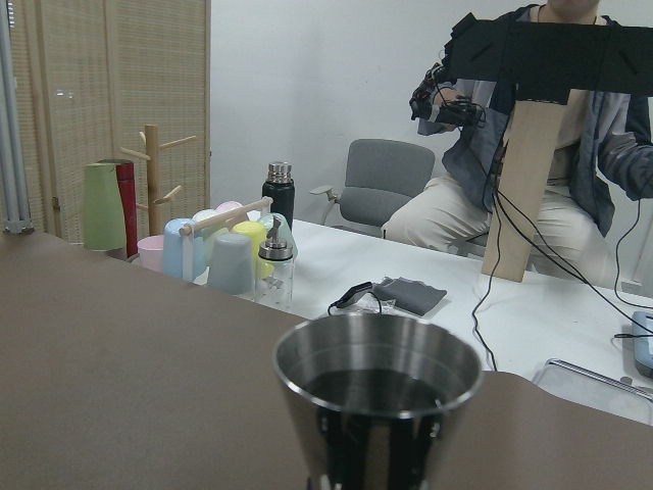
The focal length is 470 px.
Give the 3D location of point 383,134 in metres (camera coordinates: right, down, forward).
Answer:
(0.288, -0.585, 2.445)

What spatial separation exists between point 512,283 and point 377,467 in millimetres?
951

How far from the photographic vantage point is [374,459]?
0.721 ft

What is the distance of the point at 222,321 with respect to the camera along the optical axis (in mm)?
613

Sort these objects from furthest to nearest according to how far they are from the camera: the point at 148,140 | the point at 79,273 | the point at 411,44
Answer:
the point at 411,44 → the point at 148,140 → the point at 79,273

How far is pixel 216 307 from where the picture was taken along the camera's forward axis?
643 millimetres

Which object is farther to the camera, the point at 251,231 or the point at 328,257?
the point at 328,257

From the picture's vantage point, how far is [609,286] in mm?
1152

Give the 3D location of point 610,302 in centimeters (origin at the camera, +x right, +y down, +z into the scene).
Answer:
(61.3, 11.9, 102.5)

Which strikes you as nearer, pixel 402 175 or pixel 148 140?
pixel 148 140

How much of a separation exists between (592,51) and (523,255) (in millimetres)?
432

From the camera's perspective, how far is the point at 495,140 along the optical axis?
4.634 feet

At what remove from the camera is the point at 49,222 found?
139.9 cm

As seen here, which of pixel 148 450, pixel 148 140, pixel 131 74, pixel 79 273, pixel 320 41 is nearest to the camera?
pixel 148 450

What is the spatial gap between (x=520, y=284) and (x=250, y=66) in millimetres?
2084

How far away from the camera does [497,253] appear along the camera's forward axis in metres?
1.090

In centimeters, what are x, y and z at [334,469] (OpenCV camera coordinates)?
(0.3, 10.7, 22.8)

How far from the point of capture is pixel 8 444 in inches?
15.49

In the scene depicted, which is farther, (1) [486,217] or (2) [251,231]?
(1) [486,217]

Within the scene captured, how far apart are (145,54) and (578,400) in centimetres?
169.1

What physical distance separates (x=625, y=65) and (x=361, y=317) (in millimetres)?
908

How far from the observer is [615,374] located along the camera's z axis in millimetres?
761

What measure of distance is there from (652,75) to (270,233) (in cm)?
77.9
